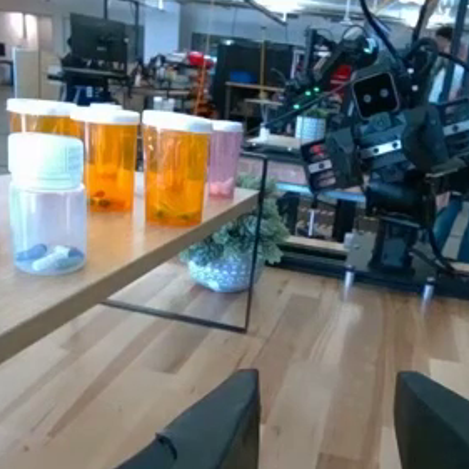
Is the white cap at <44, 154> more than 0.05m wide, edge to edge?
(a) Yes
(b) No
(b) No
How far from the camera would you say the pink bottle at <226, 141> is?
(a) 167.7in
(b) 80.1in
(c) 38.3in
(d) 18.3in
(d) 18.3in
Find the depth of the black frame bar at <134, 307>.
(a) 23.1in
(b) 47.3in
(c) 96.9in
(a) 23.1in
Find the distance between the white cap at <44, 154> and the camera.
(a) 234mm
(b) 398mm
(a) 234mm
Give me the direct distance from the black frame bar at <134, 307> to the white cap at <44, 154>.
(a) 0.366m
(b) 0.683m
(a) 0.366m
